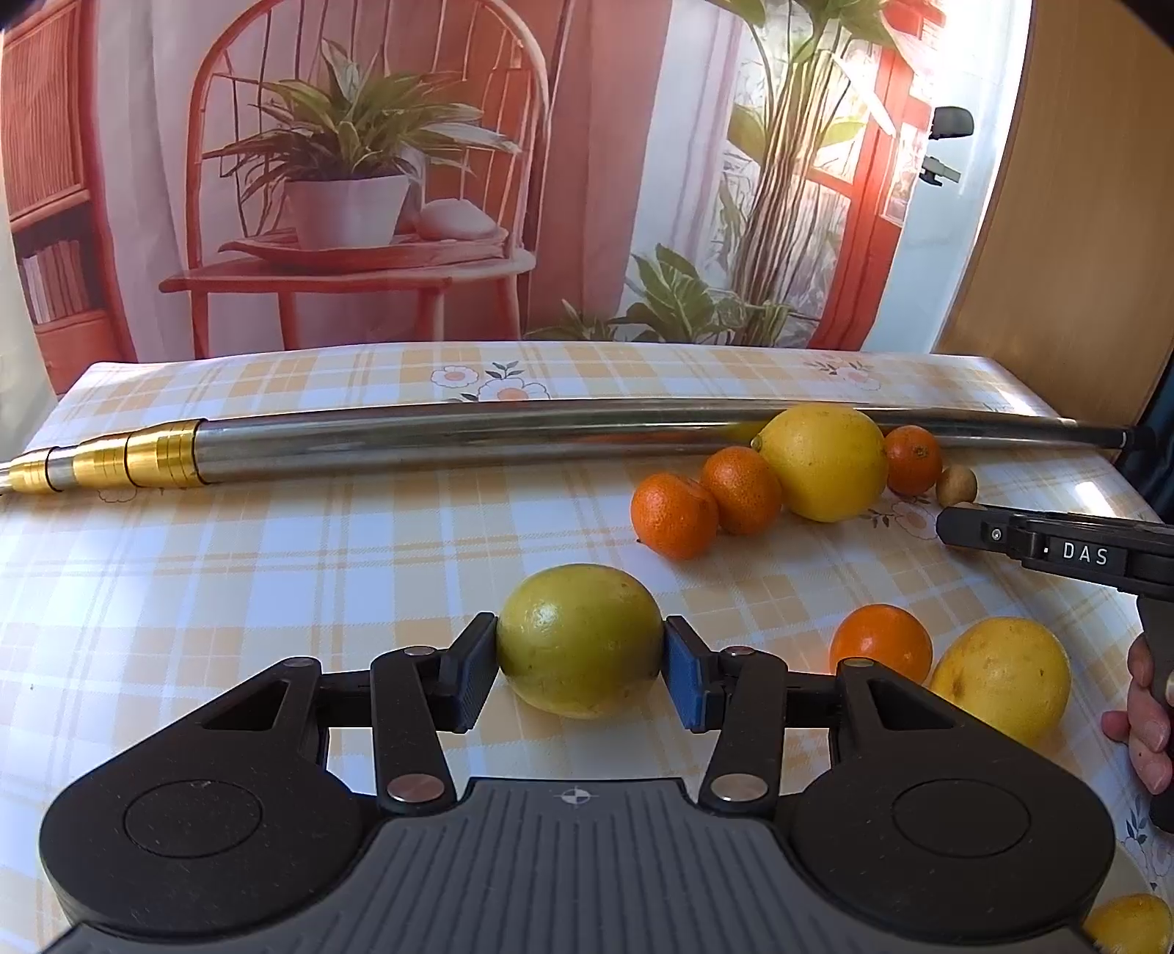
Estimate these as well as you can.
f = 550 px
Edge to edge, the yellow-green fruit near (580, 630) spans 41 millimeters.
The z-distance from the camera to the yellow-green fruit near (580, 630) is 126 millimeters.
